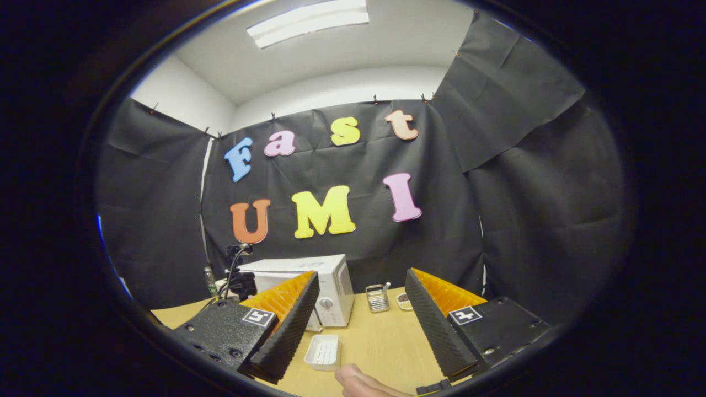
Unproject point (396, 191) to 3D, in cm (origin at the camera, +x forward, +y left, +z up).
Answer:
(94.7, -22.7, 6.7)

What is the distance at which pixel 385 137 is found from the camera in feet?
3.408

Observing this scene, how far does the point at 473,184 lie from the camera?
825 mm

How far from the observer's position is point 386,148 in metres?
1.012

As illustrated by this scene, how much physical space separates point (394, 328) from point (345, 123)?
1.270m

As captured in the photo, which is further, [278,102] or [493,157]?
[278,102]

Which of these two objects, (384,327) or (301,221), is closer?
(384,327)

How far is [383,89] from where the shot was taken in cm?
137.1

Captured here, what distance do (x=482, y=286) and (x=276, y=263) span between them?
115.4cm

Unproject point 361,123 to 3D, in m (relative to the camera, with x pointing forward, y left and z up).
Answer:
(1.089, -0.042, 0.603)

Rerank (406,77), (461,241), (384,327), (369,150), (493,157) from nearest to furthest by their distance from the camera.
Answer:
(384,327) < (493,157) < (461,241) < (369,150) < (406,77)

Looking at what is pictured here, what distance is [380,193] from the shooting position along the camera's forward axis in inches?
37.95

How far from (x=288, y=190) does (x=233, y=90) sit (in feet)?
6.689

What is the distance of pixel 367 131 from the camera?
3.520ft

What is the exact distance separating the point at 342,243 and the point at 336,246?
4.0 cm

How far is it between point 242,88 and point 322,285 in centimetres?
261.9

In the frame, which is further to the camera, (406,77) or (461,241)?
(406,77)

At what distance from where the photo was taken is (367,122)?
3.571 ft

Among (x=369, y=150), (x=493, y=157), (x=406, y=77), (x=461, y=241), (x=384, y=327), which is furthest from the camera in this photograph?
(x=406, y=77)

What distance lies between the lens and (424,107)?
3.363 ft

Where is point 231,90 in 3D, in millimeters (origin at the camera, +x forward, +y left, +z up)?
(1426, 1643, 1680)

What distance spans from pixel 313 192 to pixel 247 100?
2089 mm

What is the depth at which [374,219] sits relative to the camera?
935 millimetres
